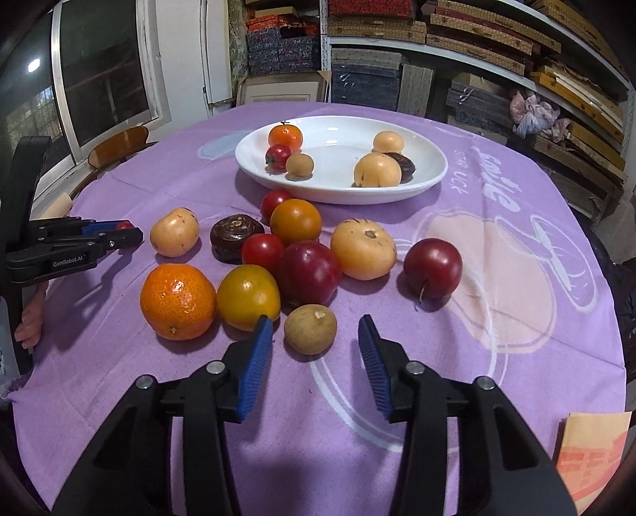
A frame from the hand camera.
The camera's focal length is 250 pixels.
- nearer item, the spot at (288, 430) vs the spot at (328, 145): the spot at (288, 430)
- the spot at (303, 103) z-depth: 63.5 centimetres
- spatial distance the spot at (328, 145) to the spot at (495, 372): 33.6 centimetres
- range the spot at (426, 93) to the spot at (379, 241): 131.5 centimetres
